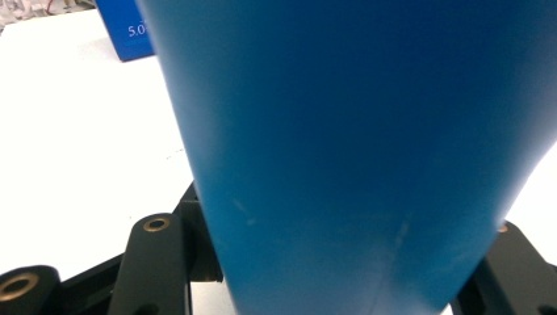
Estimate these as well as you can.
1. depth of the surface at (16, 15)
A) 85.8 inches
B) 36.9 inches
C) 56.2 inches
A) 85.8 inches
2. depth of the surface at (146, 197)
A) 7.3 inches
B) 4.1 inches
A) 7.3 inches
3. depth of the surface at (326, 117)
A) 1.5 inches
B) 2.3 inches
A) 1.5 inches
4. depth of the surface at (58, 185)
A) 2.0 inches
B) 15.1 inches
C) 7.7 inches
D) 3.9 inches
C) 7.7 inches
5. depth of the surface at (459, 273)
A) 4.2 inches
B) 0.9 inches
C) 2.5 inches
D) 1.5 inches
C) 2.5 inches
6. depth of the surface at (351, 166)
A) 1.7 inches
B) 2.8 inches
A) 1.7 inches
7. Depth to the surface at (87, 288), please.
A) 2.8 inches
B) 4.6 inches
A) 2.8 inches
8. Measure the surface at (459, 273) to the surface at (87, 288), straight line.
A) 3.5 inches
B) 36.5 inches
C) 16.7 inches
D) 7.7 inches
A) 3.5 inches
